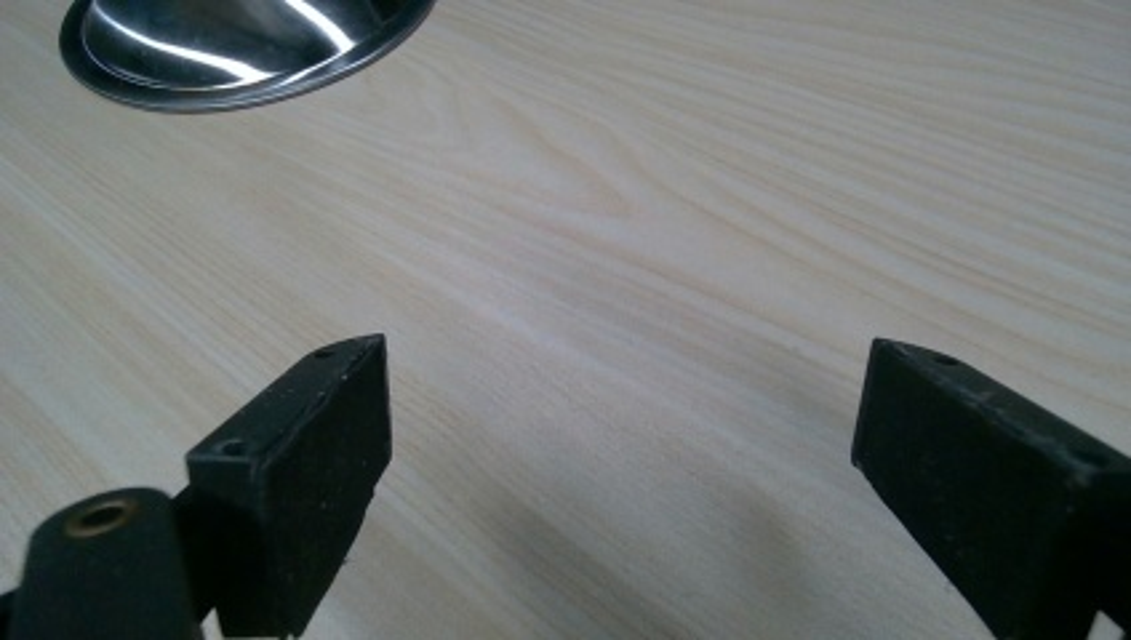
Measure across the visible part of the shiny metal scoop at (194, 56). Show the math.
Actual span ≈ 12.0 cm
Endpoints: (62, 56), (382, 56)
Apparent span = 382 - 62 = 320 px
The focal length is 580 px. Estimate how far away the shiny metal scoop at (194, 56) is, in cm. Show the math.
Distance = focal length · actual span / apparent span = 580 · 12.0 / 320 = 21.8 cm
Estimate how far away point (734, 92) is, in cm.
19.4
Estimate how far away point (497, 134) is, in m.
0.187
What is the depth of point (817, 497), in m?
0.121
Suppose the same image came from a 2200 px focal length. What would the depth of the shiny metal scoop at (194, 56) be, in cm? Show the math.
Distance = focal length · actual span / apparent span = 2200 · 12.0 / 320 = 82.5 cm
